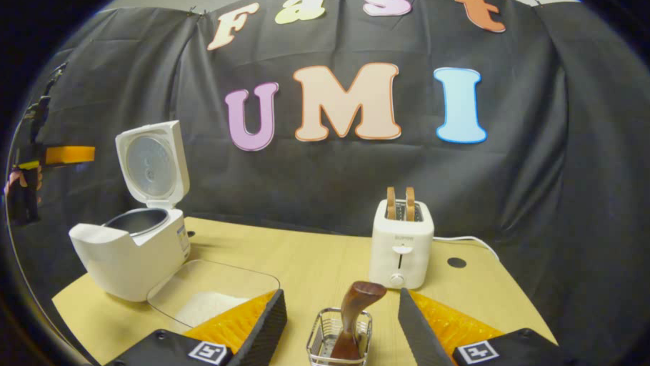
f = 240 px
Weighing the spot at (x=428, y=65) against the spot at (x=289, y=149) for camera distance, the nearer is the spot at (x=428, y=65).
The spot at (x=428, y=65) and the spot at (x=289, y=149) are 50 cm apart.
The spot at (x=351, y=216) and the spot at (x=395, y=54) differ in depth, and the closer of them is the spot at (x=395, y=54).
